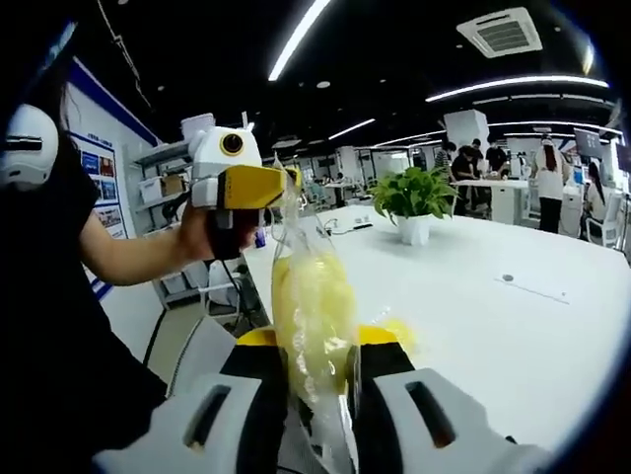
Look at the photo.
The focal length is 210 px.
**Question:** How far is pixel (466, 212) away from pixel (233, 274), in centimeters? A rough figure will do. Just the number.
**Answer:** 403

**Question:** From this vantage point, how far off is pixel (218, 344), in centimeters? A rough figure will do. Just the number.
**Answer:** 27

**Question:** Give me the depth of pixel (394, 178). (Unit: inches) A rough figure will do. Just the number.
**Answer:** 30

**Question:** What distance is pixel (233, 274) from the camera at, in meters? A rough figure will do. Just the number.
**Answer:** 1.19

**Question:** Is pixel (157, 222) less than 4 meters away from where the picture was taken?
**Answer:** Yes

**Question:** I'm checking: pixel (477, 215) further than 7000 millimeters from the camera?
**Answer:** No

